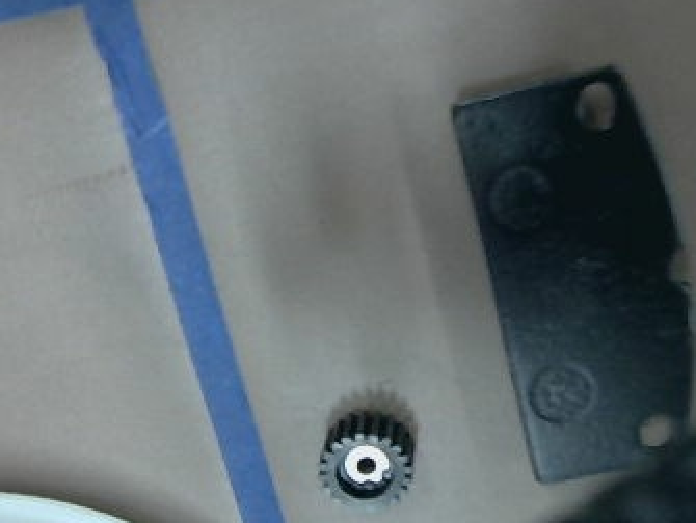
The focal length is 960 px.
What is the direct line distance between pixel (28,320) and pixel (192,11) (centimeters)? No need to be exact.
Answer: 8 centimeters
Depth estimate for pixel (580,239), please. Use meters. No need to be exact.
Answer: 0.20 meters
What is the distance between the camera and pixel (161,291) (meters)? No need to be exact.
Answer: 0.22 meters
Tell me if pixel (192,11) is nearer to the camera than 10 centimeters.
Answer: No
